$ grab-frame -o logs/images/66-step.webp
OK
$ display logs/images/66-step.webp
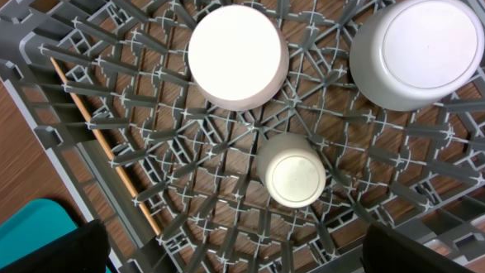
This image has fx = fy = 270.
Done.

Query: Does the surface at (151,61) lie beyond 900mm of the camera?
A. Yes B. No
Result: B.
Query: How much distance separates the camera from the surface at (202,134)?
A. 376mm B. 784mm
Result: A.
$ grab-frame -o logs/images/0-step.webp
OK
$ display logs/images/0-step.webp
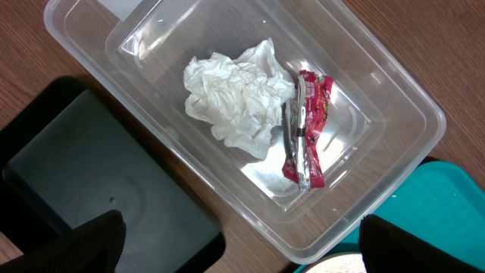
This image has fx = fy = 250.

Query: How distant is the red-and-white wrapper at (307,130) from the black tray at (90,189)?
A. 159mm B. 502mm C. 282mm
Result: C.
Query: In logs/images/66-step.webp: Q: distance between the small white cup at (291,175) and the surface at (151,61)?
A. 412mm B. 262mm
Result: B.
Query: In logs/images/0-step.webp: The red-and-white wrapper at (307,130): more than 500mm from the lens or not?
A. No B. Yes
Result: A.
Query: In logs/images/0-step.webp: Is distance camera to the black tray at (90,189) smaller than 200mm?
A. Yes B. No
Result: B.
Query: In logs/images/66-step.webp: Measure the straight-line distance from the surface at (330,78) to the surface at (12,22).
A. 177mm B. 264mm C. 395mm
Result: C.
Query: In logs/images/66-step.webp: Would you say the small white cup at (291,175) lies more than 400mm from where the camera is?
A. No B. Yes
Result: A.
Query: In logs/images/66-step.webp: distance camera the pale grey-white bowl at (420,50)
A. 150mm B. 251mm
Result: B.
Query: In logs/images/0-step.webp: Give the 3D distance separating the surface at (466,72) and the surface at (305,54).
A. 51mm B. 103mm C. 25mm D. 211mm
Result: D.
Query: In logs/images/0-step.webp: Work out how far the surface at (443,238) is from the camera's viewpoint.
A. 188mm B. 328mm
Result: B.
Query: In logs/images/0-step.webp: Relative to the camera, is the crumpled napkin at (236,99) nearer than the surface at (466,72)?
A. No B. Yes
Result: B.
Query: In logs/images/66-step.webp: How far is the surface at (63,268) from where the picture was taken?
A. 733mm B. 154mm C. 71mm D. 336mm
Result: C.
